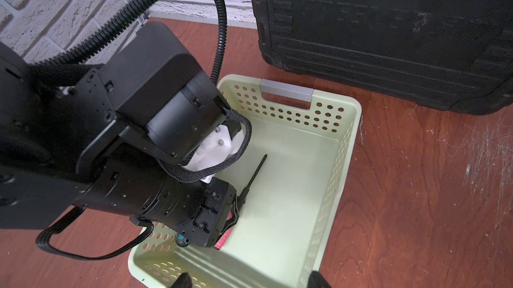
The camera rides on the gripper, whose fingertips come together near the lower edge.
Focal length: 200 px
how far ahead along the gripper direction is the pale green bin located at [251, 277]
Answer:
12.9 centimetres.
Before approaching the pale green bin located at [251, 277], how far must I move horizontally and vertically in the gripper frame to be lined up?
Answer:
0.4 centimetres to the left, 16.7 centimetres down.
